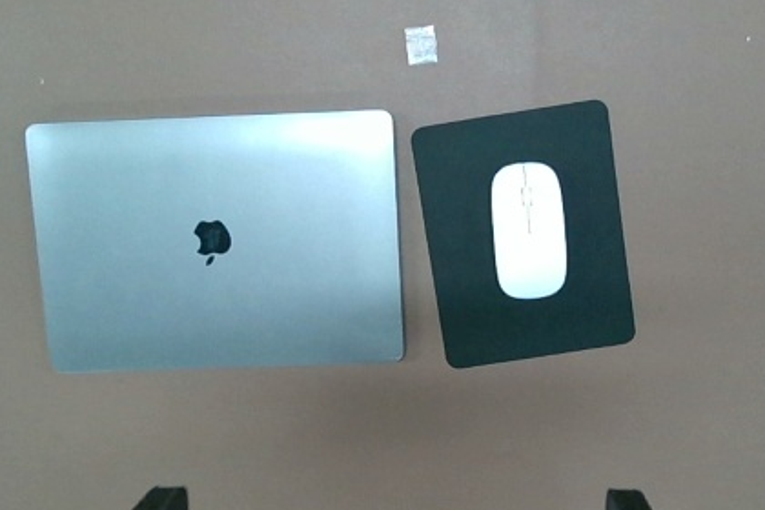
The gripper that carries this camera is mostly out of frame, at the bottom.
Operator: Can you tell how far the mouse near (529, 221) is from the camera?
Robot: Approx. 0.592 metres.
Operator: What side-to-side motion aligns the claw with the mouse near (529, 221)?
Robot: Right: 0.082 metres.
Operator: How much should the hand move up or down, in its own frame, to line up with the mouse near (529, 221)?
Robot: Up: 0.040 metres.
